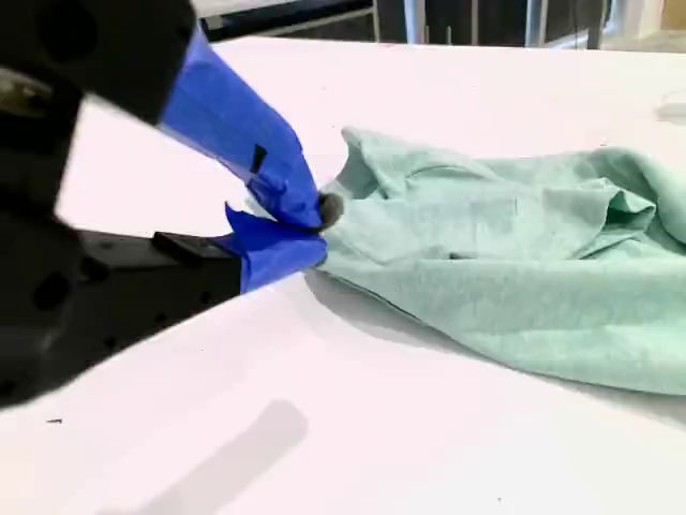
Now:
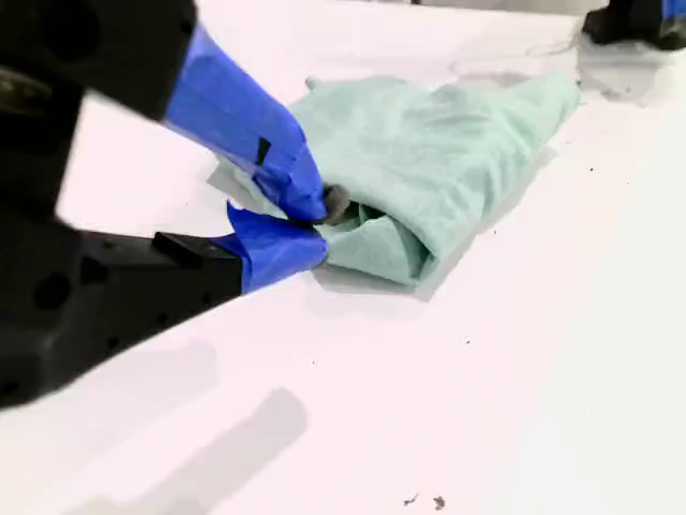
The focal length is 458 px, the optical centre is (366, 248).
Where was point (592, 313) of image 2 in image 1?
out of view
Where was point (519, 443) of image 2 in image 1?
out of view
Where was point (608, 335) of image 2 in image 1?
out of view
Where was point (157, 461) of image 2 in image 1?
out of view
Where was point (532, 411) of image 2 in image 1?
out of view
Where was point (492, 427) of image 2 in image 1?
out of view
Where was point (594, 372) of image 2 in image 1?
out of view
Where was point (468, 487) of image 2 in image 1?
out of view
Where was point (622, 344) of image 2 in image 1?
out of view
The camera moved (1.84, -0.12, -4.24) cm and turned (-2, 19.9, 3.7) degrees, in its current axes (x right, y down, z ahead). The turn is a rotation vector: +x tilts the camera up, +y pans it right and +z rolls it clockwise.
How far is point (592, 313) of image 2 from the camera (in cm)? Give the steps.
Same point in image 1: out of view, so can't triangulate
Depth by eye ≈ 19.3 cm
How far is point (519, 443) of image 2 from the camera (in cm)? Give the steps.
Same point in image 1: out of view, so can't triangulate
Depth by eye ≈ 14.2 cm
